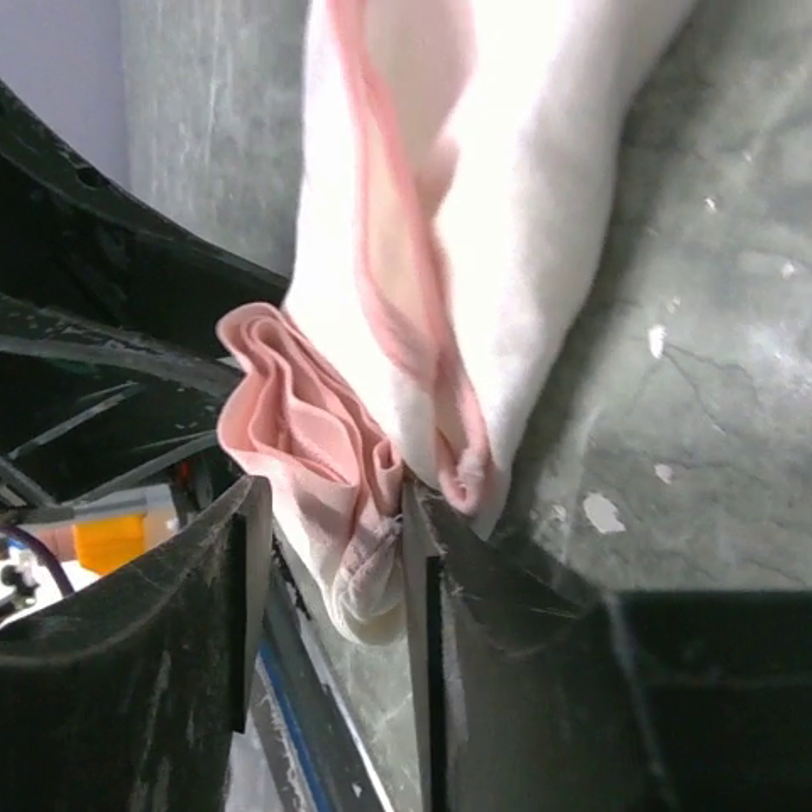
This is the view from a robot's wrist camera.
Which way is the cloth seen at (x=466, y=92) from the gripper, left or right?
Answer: Right.
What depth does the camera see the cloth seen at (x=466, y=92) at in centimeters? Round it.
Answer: 12cm.
